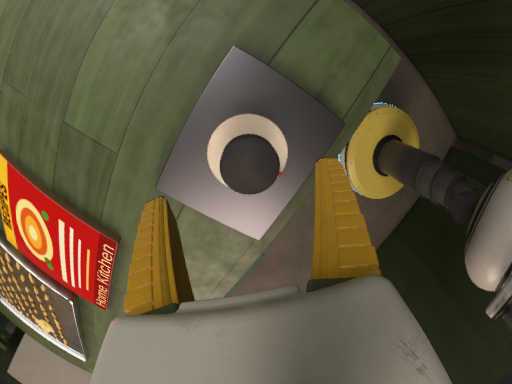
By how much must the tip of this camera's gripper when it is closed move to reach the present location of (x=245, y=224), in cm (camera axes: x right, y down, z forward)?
(-0.5, 4.9, 14.5)

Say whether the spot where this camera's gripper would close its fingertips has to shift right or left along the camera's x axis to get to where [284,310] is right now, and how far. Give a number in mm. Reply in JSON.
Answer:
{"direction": "right", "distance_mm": 18}

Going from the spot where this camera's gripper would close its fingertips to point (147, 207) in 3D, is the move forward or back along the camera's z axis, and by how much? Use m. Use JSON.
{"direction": "back", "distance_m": 0.023}

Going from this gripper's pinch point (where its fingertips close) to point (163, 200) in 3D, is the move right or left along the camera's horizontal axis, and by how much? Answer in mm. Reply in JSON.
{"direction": "left", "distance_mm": 62}

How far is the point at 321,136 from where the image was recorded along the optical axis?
265 millimetres

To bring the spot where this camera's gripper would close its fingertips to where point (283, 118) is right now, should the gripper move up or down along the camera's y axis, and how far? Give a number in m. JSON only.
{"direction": "up", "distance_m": 0.092}

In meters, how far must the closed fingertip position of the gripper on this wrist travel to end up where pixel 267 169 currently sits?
0.059

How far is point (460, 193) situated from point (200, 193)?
0.657 metres

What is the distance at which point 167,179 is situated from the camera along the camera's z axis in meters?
0.272

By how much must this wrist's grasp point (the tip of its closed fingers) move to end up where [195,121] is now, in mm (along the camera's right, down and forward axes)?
(-64, -88, 76)

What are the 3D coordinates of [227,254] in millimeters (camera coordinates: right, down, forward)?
(-50, 110, 358)

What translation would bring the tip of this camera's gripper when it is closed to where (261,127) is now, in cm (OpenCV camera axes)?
(1.8, -8.0, 8.4)

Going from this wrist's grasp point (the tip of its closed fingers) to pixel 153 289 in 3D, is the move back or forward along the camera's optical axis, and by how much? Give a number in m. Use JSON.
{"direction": "back", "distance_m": 0.099}

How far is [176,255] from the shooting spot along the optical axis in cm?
10.3

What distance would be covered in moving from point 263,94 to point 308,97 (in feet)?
0.188

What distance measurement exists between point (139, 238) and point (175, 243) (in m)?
0.022

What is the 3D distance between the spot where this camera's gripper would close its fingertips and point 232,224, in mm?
153

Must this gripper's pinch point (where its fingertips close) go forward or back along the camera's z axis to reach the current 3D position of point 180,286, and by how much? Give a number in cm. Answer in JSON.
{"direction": "back", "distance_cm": 8.9}

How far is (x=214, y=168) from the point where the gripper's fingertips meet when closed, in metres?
0.115

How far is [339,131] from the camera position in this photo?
26.3cm
